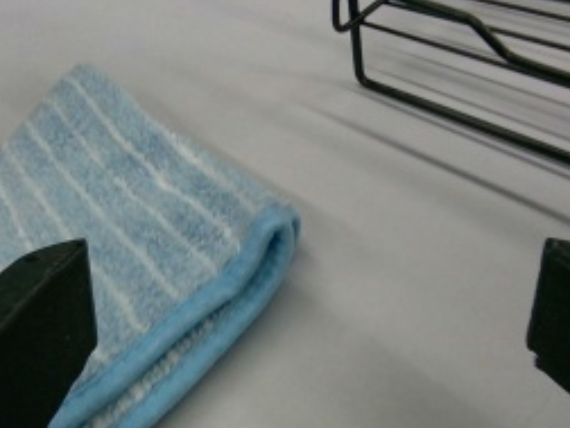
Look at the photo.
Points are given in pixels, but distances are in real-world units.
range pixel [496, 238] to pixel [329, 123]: 0.090 m
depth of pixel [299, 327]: 0.162 m
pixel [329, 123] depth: 0.225 m
